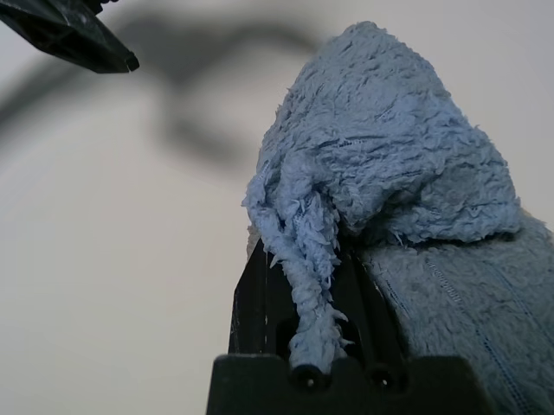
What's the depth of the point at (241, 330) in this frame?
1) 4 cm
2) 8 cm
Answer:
2
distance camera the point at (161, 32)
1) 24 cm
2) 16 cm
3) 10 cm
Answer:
1
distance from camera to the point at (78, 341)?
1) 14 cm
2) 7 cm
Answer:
1
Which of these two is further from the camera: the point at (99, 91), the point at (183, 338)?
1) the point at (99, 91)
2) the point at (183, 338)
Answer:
1
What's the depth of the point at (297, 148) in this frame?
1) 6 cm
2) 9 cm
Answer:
2
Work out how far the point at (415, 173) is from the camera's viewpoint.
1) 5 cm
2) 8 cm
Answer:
2
